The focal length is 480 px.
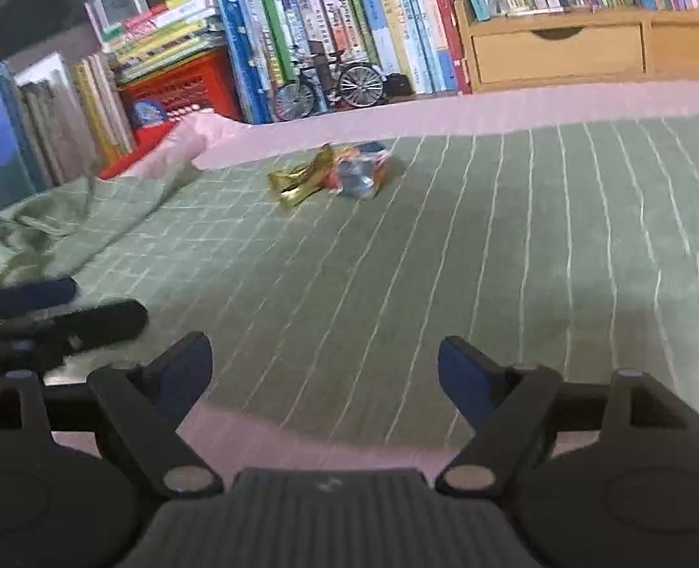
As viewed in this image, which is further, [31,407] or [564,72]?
[564,72]

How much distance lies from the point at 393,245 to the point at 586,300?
0.15 m

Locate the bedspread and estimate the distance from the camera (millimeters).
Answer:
(563, 233), 306 millimeters

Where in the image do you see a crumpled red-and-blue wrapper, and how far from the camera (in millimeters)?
(359, 175), 399 millimeters

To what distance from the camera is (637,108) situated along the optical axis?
427 millimetres

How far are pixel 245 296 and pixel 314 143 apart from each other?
11.68 inches

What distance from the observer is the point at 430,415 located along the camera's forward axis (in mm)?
231

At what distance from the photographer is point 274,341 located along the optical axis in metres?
0.30

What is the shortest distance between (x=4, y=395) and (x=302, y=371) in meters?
0.21

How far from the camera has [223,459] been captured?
24.0cm

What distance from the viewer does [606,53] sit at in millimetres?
498

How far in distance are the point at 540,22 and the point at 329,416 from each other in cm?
53.5

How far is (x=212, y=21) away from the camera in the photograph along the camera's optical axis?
2.033ft

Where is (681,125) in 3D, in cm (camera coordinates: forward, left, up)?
(37.4, -33.0, 14.3)

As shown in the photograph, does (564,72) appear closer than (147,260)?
No

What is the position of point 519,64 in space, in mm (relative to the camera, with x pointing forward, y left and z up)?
(551, -224, 278)

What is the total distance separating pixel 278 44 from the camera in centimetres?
64.7

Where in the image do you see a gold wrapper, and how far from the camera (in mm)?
[301, 181], 437 mm

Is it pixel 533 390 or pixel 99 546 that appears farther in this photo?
pixel 533 390

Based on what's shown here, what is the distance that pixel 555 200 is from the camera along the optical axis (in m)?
0.34
